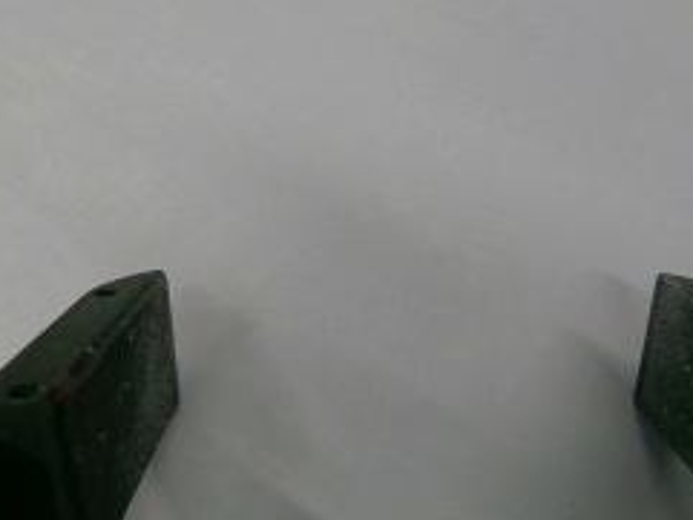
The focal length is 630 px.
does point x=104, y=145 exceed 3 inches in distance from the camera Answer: yes
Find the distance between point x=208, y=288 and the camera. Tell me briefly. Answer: I'd estimate 4.3 inches.
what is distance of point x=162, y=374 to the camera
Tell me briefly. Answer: Around 3.3 inches.
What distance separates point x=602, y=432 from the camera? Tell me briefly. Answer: Estimated at 3.8 inches.
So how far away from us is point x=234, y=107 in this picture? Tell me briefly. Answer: About 5.2 inches from the camera.
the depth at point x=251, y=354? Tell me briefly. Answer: 4.1 inches, roughly.
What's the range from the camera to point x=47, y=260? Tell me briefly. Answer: Looks like 4.5 inches.
